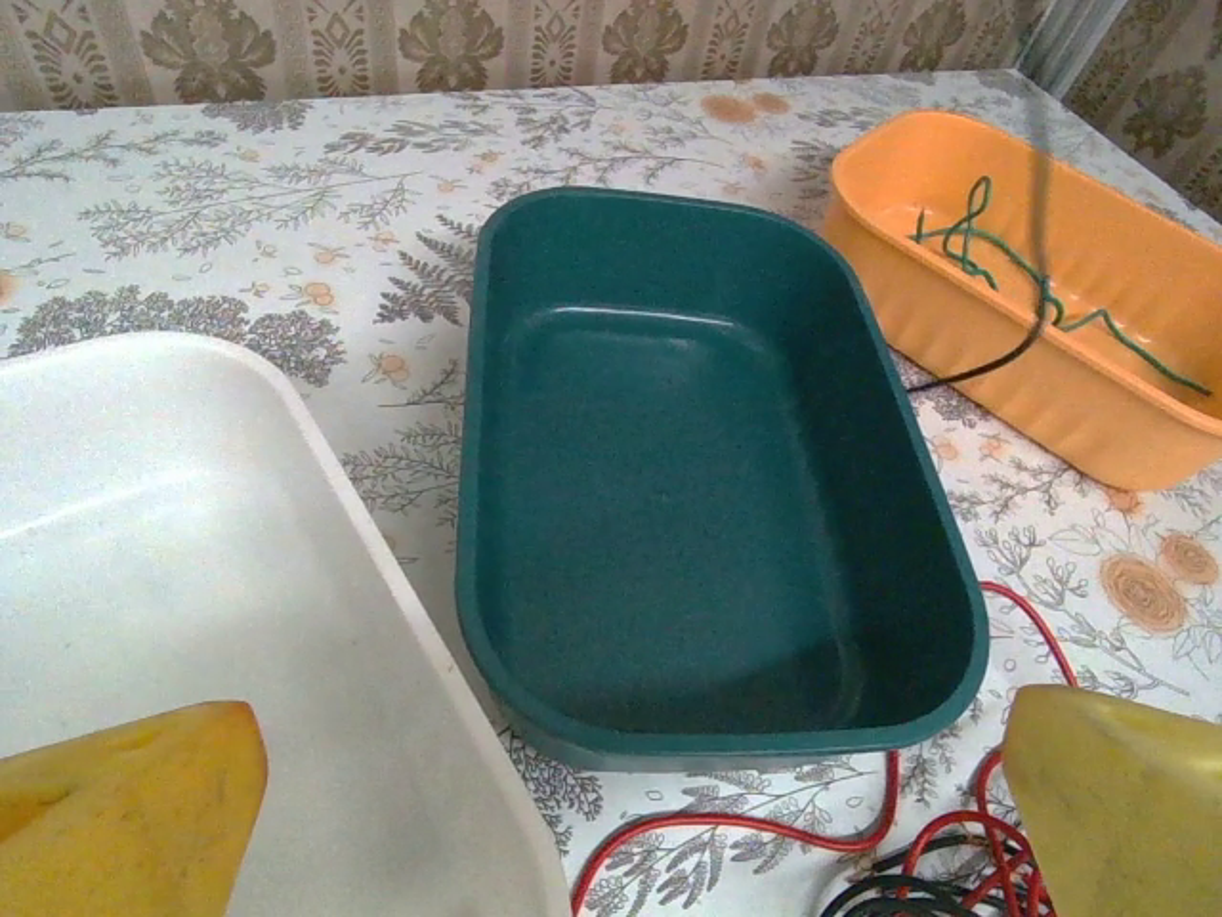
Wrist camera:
**Question:** Can I get the width of the teal tray at pixel (478, 383)?
**Answer:** 16.3 centimeters

**Question:** Which has the larger distance to the camera, the orange tray at pixel (1070, 411) or the teal tray at pixel (478, 383)?
**Answer:** the orange tray

